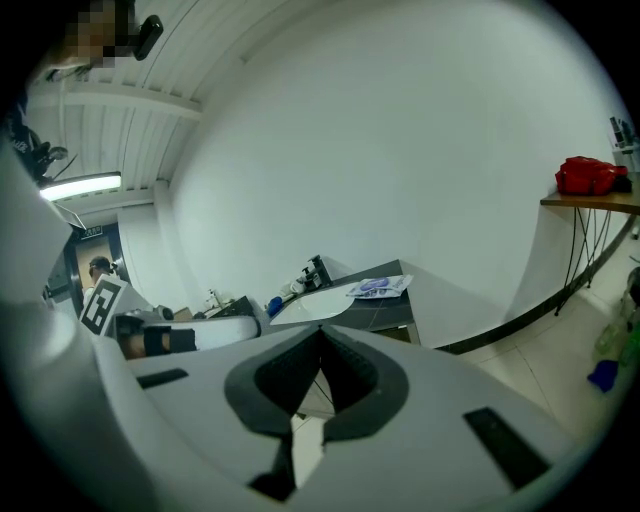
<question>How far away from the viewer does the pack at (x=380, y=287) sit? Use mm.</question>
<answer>I'd estimate 447 millimetres.</answer>
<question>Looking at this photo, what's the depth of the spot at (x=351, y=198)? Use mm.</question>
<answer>Close to 720 millimetres.</answer>
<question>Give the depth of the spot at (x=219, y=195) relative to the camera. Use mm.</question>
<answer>Roughly 1134 millimetres from the viewpoint.</answer>
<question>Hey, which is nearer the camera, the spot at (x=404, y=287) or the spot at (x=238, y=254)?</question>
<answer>That would be the spot at (x=404, y=287).</answer>
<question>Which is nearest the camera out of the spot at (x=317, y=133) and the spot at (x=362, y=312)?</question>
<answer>The spot at (x=362, y=312) is closer to the camera.</answer>
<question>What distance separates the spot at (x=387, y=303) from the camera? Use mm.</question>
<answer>The camera is 399 millimetres from the spot at (x=387, y=303).</answer>
